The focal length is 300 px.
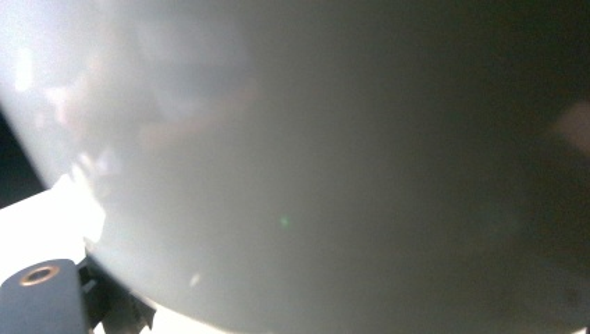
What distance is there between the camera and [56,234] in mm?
408

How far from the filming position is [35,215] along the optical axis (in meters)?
0.449

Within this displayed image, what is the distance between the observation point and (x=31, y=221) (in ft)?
1.426

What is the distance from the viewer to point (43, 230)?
1.367 feet
